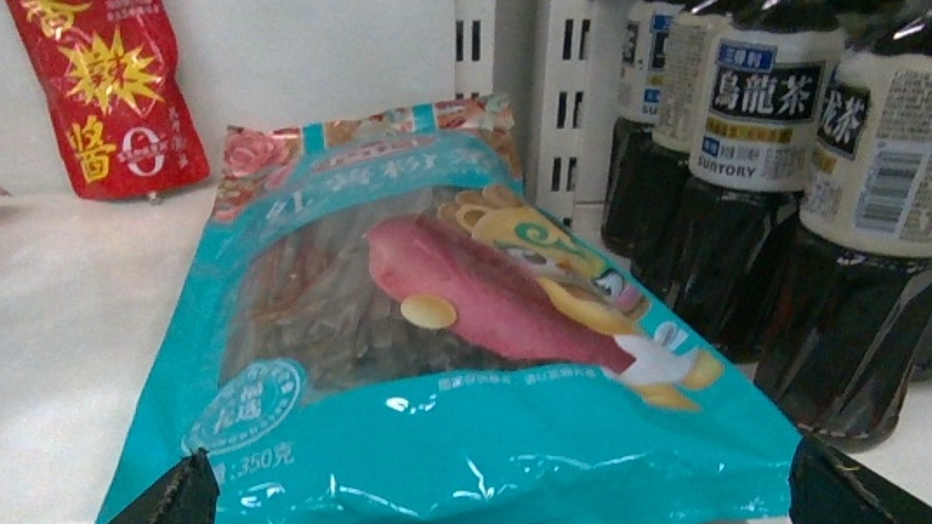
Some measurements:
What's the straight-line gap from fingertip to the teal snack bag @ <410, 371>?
5.4 in
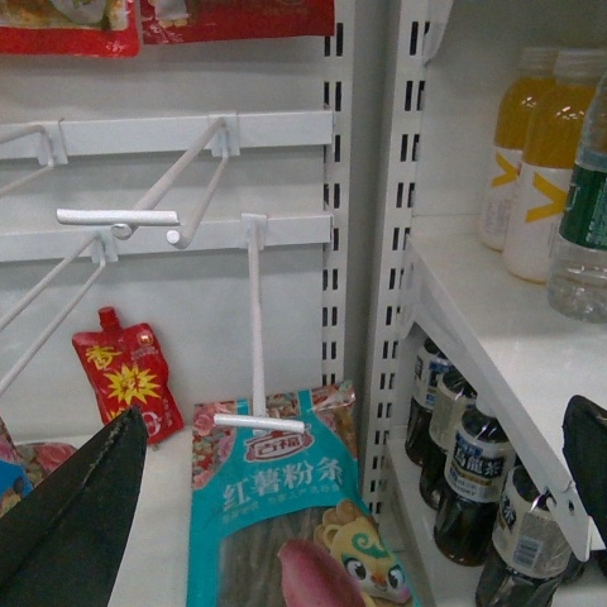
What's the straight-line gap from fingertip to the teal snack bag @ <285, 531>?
15.7 in
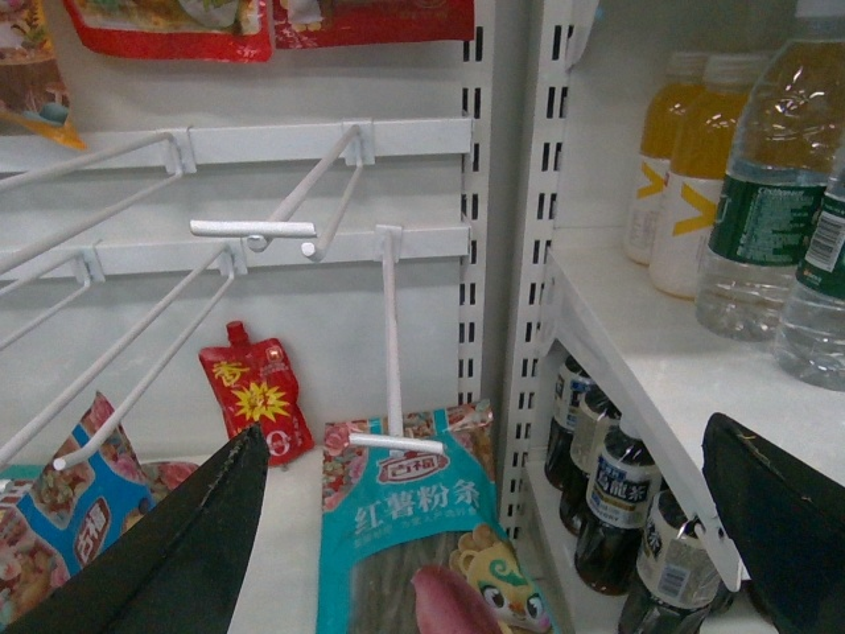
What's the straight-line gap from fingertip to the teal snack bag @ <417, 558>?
15.7 in
